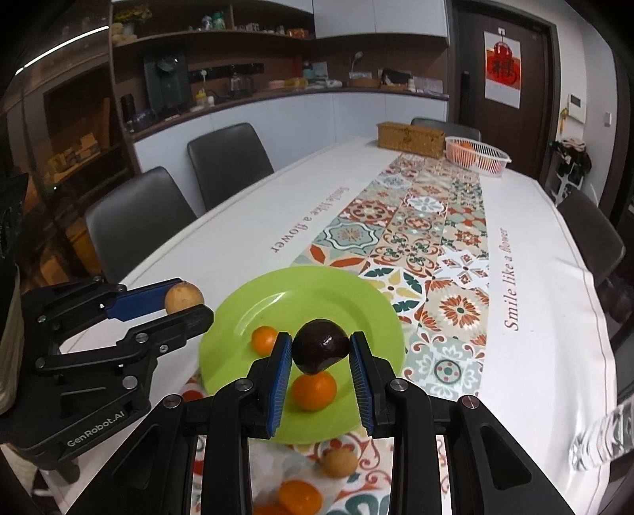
Q: If I drew a straight line from point (319, 64) to point (528, 237), how long would it be? In mm, please. Answer in a sentence.
A: The straight-line distance between point (319, 64) and point (528, 237) is 2241 mm.
Q: If I drew a straight line from point (402, 401) to point (457, 193), how long would it be? In mm, please. Answer in a sentence.
A: The straight-line distance between point (402, 401) and point (457, 193) is 610 mm.
Q: If I drew a straight line from point (335, 473) to point (171, 387), how long would it be? In mm, please. Answer in a sentence.
A: The straight-line distance between point (335, 473) and point (171, 387) is 200 mm.
